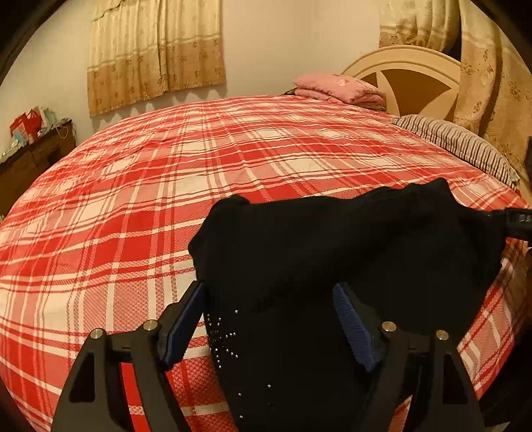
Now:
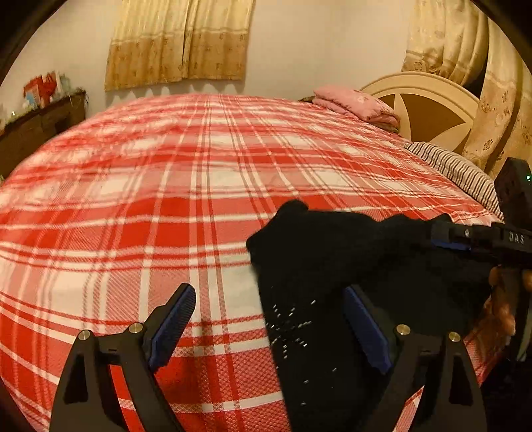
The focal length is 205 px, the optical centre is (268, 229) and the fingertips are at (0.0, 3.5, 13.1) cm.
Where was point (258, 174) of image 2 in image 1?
[224, 174]
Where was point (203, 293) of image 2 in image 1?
[159, 301]
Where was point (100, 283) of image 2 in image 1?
[78, 300]
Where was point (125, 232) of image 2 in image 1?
[98, 252]
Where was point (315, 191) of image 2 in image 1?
[282, 181]
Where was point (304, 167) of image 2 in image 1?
[274, 159]
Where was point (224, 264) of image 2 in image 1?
[178, 271]
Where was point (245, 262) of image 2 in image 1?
[193, 267]
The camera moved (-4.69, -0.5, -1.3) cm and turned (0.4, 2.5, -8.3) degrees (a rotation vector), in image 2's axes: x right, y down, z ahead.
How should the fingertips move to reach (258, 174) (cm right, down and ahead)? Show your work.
In image 1: (224, 174)
Lens distortion: small
Corrected for the turn = (224, 174) rotated by (-0.4, -2.5, 8.3) degrees = (223, 169)
Disparity in x = 223 - 258 = -35 px
Pixels from centre = 223 - 268 = -45 px
Depth = (focal length * move right - pixels from centre * move ahead) / disparity = (205 * (-4.69) - (-45) * (-1.3)) / (-35) = (-961.45 - 58.5) / (-35) = -1019.95 / (-35) = 29.1 cm
Right of the camera ~ -1.4 cm
Down from the camera ~ -8.0 cm
Offset = (right, down, depth) - fingertips = (-1.4, -8.0, 29.1) - (0.0, 3.5, 13.1) = (-1.4, -11.5, 16.0) cm
Between the fingers? no
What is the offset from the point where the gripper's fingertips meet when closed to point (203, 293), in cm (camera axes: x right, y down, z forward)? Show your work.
In image 1: (159, 301)
Lens distortion: too large to triangulate
Estimated depth ~ 14.1 cm
Right of the camera ~ -4.8 cm
Down from the camera ~ 4.7 cm
Offset = (right, down, depth) - fingertips = (-4.8, 4.7, 14.1) - (0.0, 3.5, 13.1) = (-4.8, 1.2, 1.0) cm
Between the fingers? maybe
